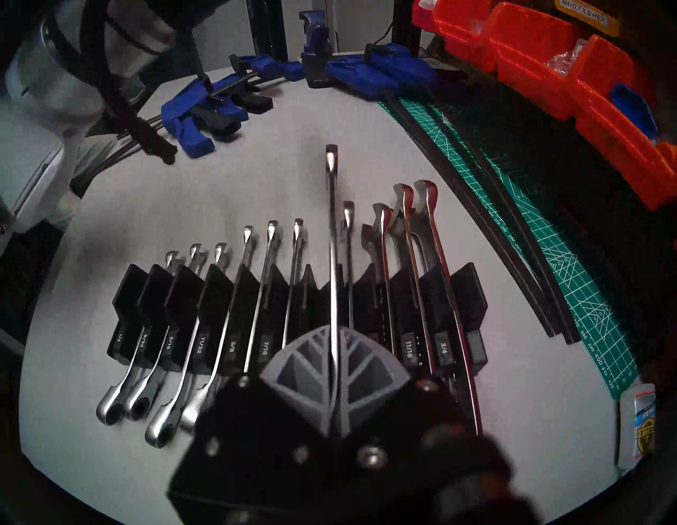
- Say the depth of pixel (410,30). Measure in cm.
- The depth is 36.7 cm.
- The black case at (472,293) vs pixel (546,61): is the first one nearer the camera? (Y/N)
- Y
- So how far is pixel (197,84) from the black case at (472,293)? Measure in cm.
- roughly 42.0 cm
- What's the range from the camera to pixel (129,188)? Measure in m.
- Around 0.259 m.
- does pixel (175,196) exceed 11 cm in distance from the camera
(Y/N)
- Y
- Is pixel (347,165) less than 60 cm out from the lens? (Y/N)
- Y
